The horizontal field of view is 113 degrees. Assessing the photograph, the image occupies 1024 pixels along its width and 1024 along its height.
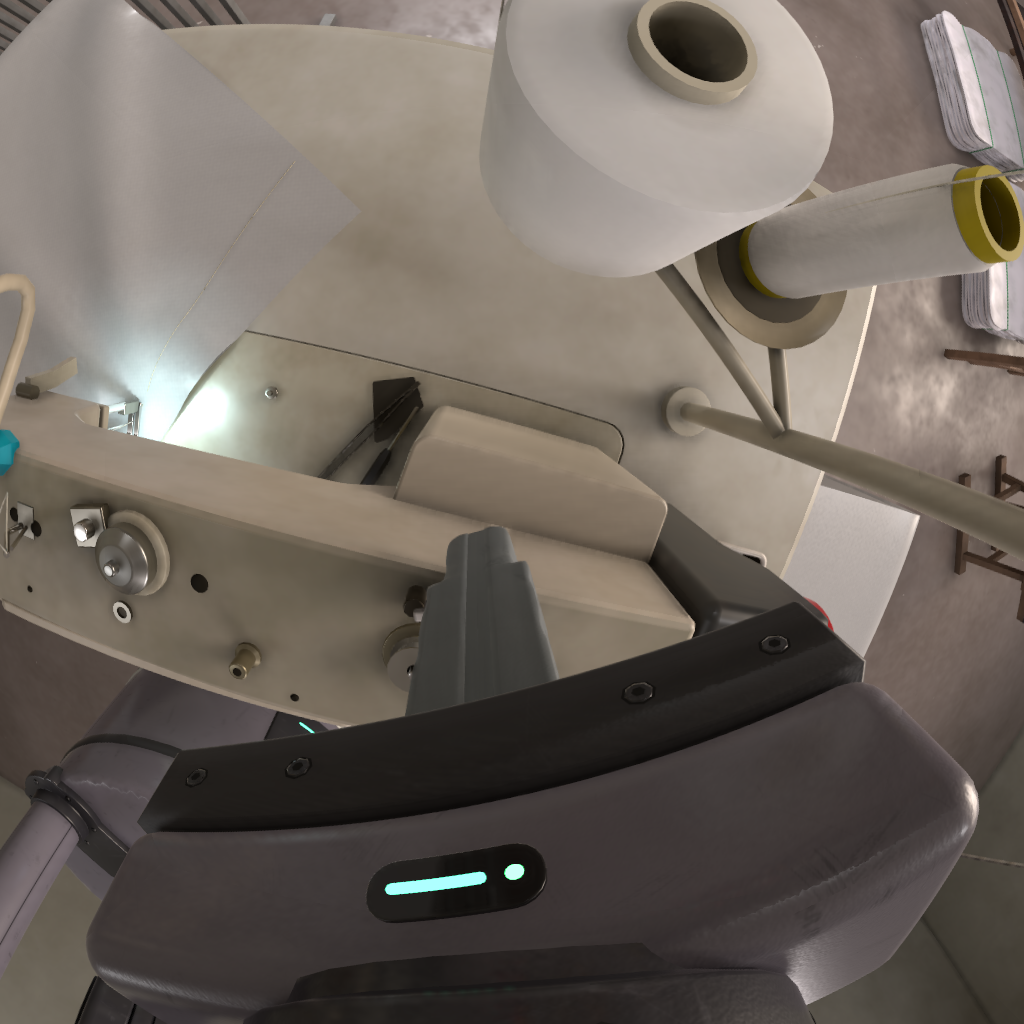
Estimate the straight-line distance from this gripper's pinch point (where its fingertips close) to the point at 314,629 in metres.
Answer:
0.075

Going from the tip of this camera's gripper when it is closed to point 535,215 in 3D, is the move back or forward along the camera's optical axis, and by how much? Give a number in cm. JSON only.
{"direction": "back", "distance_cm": 2.8}

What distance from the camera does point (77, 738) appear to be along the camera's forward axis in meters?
1.347

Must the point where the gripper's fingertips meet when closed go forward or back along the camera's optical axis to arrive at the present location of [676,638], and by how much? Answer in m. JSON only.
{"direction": "forward", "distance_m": 0.024}

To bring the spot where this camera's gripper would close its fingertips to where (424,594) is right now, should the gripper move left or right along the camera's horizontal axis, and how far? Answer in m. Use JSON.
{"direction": "left", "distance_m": 0.023}

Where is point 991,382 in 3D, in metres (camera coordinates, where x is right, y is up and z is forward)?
(1.656, 0.447, 1.211)

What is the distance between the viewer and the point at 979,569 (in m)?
1.429

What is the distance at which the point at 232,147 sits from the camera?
1.011 ft

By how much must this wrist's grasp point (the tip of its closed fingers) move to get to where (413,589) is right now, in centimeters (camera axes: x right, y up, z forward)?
(-2.7, -1.1, 0.2)

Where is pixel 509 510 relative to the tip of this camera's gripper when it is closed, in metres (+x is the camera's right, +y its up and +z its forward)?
(0.008, 0.018, 0.074)

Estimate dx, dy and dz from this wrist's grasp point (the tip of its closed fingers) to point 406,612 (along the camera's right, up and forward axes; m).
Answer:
(-0.028, -0.018, -0.005)

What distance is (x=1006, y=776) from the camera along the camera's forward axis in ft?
6.059

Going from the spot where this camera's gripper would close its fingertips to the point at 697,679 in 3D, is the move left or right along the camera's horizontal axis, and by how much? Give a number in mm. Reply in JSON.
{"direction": "right", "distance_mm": 34}

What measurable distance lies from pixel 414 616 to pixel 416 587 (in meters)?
0.014

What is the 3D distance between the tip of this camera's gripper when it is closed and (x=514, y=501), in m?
0.077

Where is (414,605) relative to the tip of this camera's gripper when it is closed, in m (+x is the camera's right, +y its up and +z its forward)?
(-0.025, -0.015, -0.005)

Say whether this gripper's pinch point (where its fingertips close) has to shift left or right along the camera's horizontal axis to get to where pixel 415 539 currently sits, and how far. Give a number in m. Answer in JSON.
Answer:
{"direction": "left", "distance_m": 0.030}

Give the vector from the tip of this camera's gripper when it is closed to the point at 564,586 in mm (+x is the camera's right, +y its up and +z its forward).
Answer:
(31, -13, 24)
